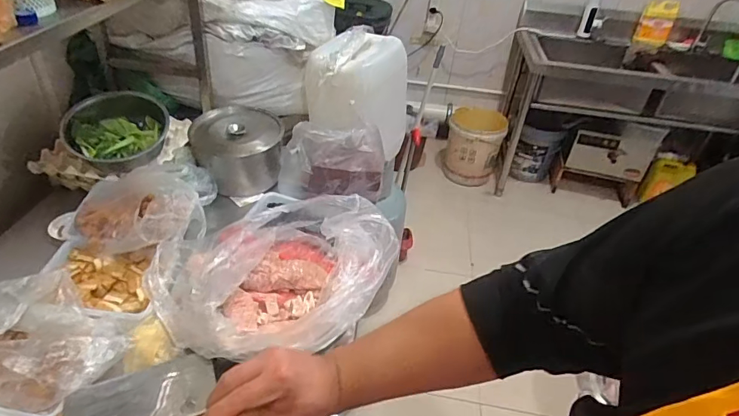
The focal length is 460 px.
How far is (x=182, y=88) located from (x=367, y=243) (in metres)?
0.890

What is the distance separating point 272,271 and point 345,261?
13.0cm

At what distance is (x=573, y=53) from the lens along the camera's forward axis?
2408 mm

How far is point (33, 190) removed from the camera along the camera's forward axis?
1.199 metres

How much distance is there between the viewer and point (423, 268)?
2176 millimetres

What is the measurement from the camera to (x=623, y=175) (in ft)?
8.595

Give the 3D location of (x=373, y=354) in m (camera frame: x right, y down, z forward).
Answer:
(0.003, 0.150, 0.482)

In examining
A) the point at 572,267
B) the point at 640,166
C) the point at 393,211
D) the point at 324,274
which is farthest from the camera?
the point at 640,166

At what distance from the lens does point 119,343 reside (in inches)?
27.73

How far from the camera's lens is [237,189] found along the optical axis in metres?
1.202

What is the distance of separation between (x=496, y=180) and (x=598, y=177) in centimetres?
54.2

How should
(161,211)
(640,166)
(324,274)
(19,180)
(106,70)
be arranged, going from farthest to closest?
(640,166) → (106,70) → (19,180) → (161,211) → (324,274)

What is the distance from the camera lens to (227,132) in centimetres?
119.6

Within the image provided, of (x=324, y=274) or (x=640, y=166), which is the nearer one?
(x=324, y=274)

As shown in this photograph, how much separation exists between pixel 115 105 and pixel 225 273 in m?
0.693

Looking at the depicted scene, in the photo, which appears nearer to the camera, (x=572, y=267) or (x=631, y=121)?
(x=572, y=267)

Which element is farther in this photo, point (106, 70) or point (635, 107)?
point (635, 107)

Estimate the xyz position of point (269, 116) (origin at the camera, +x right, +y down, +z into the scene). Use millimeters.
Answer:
(-290, -264, 1311)

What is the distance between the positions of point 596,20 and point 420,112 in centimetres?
104.1

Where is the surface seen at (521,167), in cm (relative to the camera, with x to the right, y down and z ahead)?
(88.8, -24.3, 276.2)

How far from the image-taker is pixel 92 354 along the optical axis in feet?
2.254

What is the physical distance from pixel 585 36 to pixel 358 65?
5.196 feet

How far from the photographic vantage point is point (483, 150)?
2679 millimetres
